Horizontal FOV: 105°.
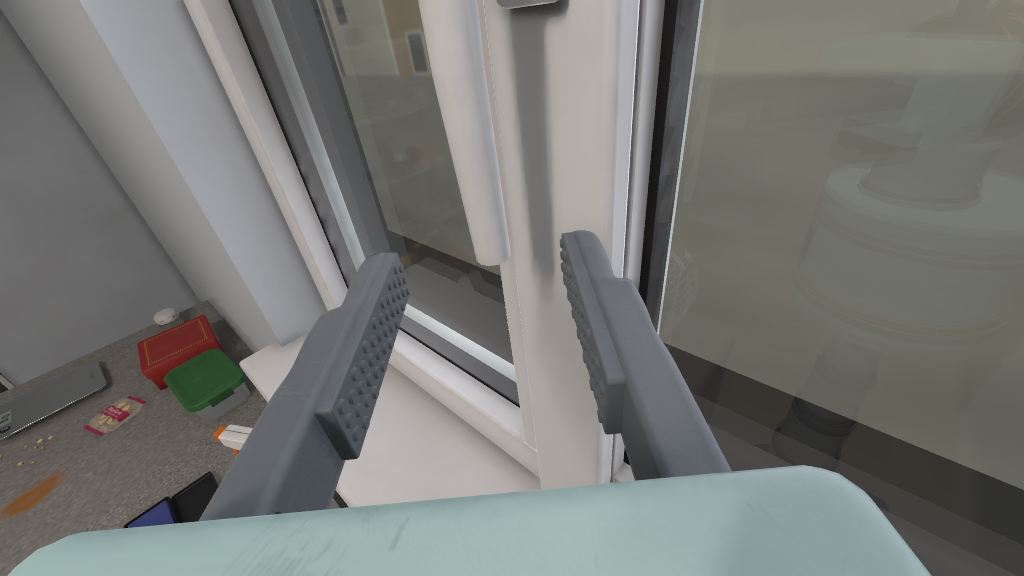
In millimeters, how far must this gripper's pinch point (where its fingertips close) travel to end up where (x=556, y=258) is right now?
76

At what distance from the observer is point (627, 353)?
0.075m

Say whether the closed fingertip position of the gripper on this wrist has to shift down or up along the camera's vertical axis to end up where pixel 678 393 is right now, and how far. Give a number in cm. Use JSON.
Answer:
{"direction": "down", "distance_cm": 3.1}

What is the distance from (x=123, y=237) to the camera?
1.701m

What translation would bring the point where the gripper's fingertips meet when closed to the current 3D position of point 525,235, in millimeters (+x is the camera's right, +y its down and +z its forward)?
(17, -15, 76)

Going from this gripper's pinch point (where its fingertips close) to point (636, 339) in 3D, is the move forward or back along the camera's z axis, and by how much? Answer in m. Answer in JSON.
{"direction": "back", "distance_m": 0.056}

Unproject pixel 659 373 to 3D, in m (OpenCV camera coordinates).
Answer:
(0.026, 0.015, 0.070)

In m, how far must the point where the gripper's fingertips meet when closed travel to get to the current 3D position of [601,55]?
0.079

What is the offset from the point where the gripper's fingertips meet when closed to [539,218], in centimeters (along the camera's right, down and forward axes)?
(2.3, -2.1, 6.3)

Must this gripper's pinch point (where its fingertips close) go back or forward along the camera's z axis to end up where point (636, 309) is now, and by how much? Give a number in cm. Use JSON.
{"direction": "back", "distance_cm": 4.8}

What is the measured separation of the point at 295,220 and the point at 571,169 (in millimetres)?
502

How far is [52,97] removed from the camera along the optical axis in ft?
4.736

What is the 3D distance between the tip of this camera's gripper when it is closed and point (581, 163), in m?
0.063

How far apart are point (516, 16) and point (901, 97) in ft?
5.697

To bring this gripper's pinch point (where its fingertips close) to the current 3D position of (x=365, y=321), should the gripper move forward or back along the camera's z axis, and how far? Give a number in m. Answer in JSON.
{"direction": "back", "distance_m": 0.040}

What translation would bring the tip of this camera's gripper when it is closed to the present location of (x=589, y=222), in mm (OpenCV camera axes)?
(44, -16, 43)

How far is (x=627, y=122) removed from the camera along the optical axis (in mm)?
156

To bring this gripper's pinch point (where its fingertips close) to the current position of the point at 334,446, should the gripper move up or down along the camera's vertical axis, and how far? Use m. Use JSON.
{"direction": "down", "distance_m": 0.044}

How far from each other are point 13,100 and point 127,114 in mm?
1531

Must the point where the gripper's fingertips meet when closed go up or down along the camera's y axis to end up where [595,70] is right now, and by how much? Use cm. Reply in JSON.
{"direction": "up", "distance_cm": 6.4}
